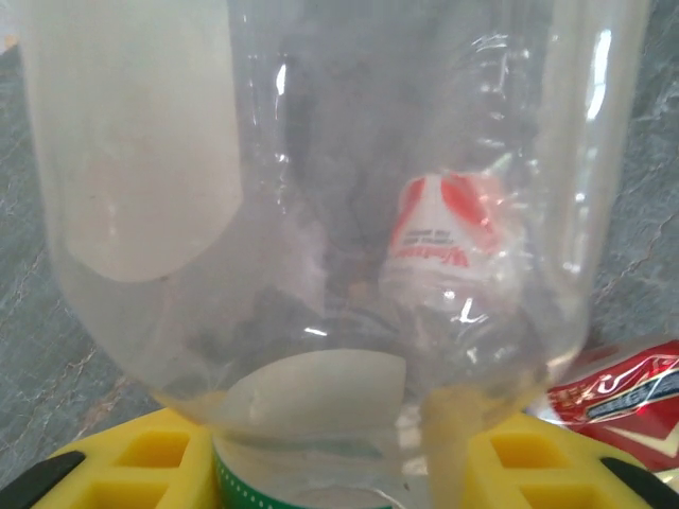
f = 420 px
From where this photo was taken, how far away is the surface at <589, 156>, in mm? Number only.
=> 282
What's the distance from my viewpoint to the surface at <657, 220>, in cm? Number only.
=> 21.7
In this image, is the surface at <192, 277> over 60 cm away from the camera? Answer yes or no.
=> No
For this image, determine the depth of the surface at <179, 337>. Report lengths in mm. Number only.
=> 248
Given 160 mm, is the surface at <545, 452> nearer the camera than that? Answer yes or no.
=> Yes
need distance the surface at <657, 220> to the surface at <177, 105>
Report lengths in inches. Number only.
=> 12.0
